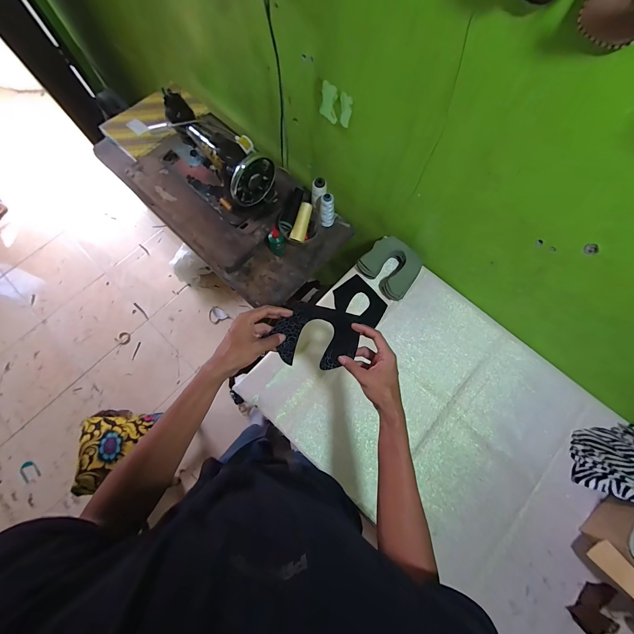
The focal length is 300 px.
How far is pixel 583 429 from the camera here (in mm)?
729

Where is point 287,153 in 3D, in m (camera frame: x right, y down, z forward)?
(-0.092, -0.512, 0.933)

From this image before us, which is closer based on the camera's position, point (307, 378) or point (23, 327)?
point (307, 378)

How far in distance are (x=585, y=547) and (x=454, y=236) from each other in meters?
0.740

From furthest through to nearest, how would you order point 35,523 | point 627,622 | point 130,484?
point 627,622
point 130,484
point 35,523

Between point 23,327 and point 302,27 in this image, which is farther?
point 23,327

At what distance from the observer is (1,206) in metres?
1.854

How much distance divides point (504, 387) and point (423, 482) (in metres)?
0.322

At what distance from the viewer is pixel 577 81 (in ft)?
1.232

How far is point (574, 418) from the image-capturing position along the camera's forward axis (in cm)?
73.4

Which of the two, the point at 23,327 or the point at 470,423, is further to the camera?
the point at 23,327

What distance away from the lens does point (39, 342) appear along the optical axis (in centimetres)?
154.6

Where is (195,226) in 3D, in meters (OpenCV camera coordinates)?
(-0.370, -0.274, 0.906)

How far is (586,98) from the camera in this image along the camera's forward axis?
0.379 meters

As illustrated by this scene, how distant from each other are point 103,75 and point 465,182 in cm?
258.4

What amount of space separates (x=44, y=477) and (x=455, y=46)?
2.048 m

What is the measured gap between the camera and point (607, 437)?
0.700 metres

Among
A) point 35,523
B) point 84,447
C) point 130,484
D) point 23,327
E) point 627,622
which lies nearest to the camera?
point 35,523

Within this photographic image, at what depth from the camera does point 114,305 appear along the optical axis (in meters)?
1.653

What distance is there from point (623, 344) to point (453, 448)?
1.351ft

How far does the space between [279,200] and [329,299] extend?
14.29 inches

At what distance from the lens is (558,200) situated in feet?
1.579

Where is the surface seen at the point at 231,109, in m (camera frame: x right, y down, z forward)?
(-0.305, -0.737, 1.055)
